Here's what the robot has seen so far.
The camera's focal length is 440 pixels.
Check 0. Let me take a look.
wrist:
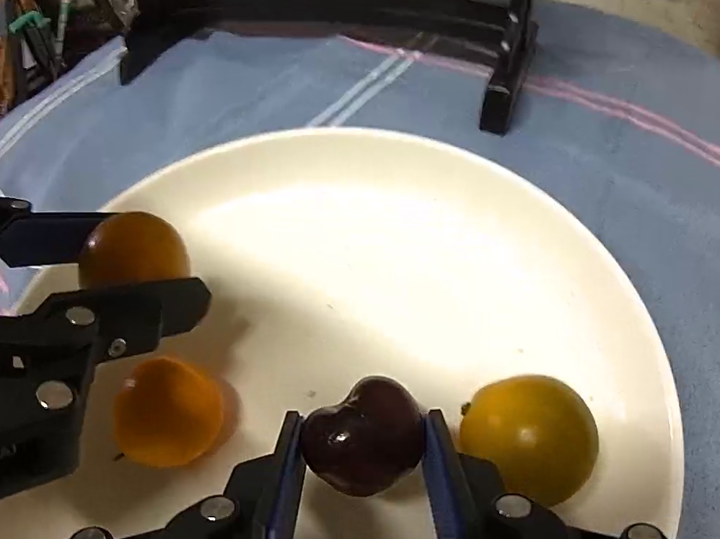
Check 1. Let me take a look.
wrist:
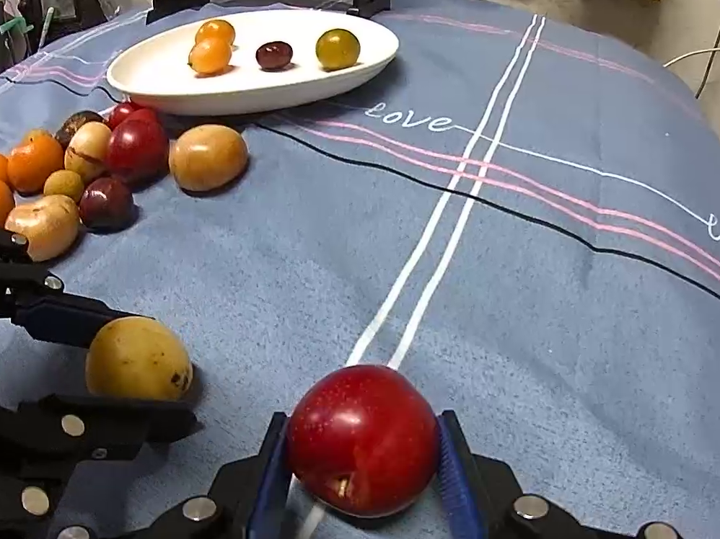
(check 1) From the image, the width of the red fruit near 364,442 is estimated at 3.7 cm.
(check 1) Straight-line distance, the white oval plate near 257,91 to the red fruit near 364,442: 23.6 cm.
